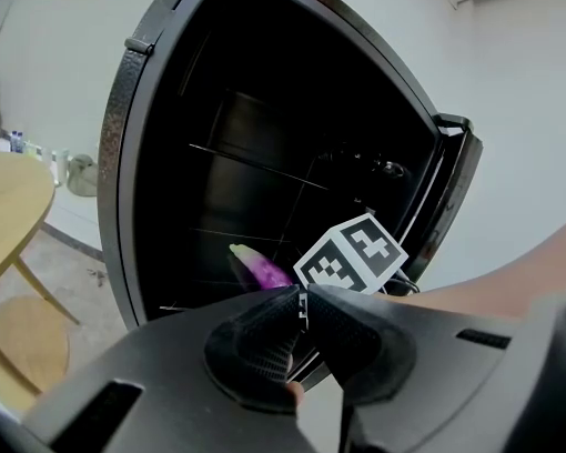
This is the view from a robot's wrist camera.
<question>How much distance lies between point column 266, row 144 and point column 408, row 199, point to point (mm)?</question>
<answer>Just about 352 millimetres.</answer>
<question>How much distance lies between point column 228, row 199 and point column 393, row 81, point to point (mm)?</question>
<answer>Just about 429 millimetres.</answer>
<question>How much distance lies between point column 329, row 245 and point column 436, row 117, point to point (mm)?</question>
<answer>Just about 241 millimetres.</answer>
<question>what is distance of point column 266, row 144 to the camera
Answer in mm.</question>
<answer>About 405 millimetres.</answer>
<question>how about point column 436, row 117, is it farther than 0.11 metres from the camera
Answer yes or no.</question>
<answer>yes</answer>
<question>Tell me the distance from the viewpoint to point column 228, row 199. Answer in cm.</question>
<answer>It's 44 centimetres away.</answer>
